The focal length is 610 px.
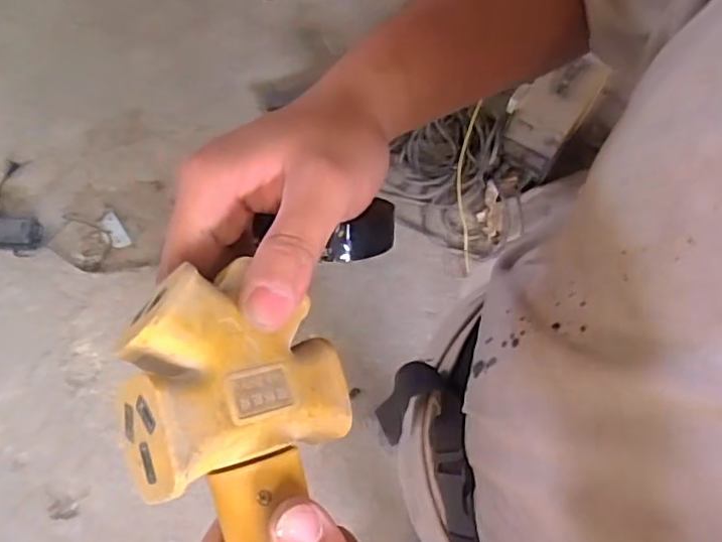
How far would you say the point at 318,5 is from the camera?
2115mm

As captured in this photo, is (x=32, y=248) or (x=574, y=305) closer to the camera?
(x=574, y=305)

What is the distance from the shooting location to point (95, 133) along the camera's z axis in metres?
1.854

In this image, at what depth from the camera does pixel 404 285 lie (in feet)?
5.506

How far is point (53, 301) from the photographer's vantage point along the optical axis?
165.9 cm

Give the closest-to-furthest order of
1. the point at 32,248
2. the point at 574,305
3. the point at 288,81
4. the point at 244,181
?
the point at 244,181
the point at 574,305
the point at 32,248
the point at 288,81

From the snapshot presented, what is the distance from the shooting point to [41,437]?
1.510 metres

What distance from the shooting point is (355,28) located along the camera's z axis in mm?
2097

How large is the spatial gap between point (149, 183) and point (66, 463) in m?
0.807

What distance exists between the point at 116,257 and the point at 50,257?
0.174 m

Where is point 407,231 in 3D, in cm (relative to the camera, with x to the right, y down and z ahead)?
(13.1, -11.3, 174.2)

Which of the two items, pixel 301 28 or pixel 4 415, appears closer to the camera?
pixel 4 415

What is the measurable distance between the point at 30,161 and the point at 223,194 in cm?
181.2

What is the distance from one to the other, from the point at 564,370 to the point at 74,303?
5.317 ft

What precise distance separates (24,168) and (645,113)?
6.178 ft

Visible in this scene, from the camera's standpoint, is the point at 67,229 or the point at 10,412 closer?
the point at 10,412

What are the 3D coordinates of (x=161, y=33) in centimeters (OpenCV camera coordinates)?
(-66.1, -78.5, 202.0)

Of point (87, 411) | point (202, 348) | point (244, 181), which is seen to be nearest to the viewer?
point (202, 348)

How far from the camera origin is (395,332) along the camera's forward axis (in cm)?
160.5

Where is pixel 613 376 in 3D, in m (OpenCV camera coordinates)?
(0.110, 0.046, 0.269)

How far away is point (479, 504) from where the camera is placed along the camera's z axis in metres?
0.361

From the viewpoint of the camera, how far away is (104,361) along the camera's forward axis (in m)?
1.575

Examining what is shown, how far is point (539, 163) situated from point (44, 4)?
167.0 centimetres
